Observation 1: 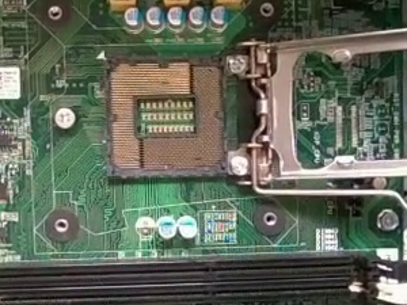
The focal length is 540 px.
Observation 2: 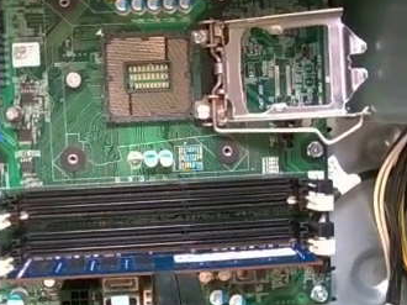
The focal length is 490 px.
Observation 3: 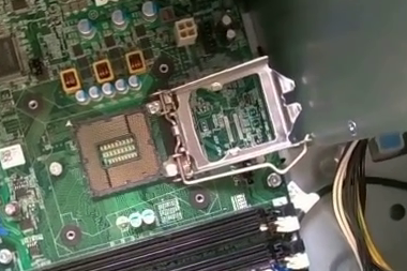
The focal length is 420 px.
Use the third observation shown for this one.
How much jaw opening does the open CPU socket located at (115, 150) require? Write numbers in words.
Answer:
Forty millimetres.
